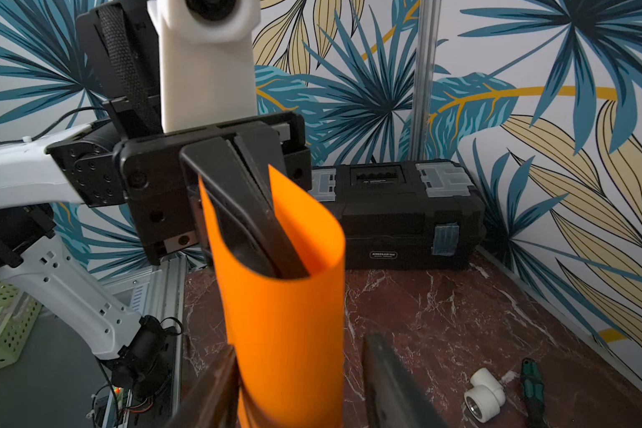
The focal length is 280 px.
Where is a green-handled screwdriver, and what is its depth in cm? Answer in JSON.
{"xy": [530, 373], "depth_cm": 44.6}
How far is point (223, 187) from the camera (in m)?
0.109
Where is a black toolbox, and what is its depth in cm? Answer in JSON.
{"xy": [408, 210], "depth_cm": 57.5}
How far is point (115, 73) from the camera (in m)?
0.188
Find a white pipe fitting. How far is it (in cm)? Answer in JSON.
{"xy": [486, 397], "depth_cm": 42.3}
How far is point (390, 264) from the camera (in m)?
0.657
